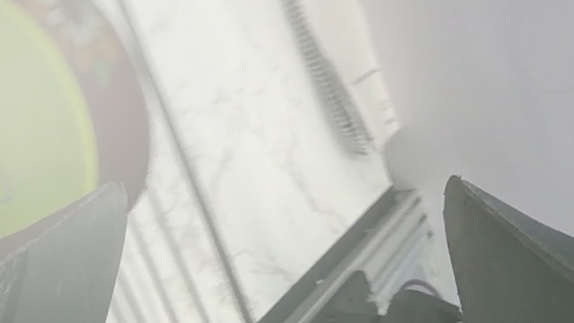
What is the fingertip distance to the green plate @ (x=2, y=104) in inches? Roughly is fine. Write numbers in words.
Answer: eight inches
